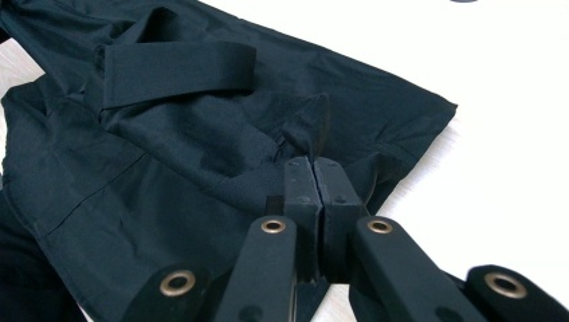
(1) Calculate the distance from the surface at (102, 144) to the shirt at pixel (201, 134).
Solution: Looks like 6.4 inches.
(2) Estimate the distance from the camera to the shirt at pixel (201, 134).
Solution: I'd estimate 9.0 inches.
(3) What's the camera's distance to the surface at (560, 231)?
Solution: It's about 8.0 inches away.
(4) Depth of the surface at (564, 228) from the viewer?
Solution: Roughly 8.0 inches from the viewpoint.
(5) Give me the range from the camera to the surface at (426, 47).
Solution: It's 12.4 inches away.
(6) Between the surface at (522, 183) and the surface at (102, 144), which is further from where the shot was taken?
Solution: The surface at (102, 144), I'd say.
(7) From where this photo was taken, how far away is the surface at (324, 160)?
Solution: Around 4.8 inches.
